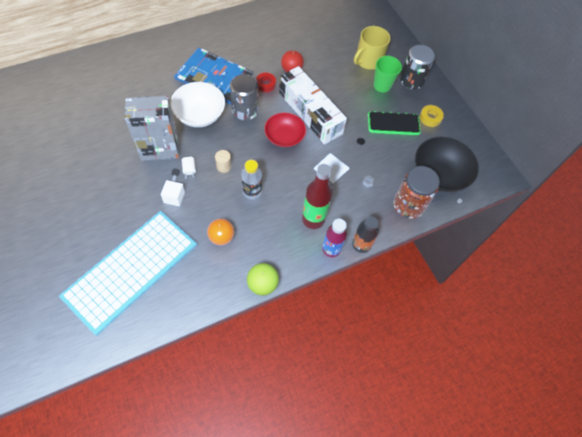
<question>Estimate the true distance between the plug @ x=188, y=166 and the tile @ x=336, y=167.</question>
<answer>0.39 m</answer>
<question>Checking: how far is the plug @ x=188, y=166 from my camera right now?</question>
<answer>1.25 m</answer>
<question>How much farther into the scene does the spot at x=413, y=429 lie than the book @ x=210, y=71?</question>
<answer>0.32 m</answer>
<question>From where this photo was taken, how far away is the tile @ x=336, y=167?</question>
<answer>1.30 m</answer>
<question>Tell me which of the spot at x=14, y=411 and the bowl @ x=285, y=129 sits nearer to the lens.</question>
<answer>the spot at x=14, y=411</answer>
<question>The spot at x=420, y=67 is how far from the camera?</question>
<answer>1.36 m</answer>
<question>Which one is less deep in the scene, the spot at x=182, y=240 or the spot at x=47, y=103?</question>
<answer>the spot at x=182, y=240</answer>
<question>What's the distance to the spot at x=80, y=301 from the camera position?</question>
<answer>1.08 m</answer>
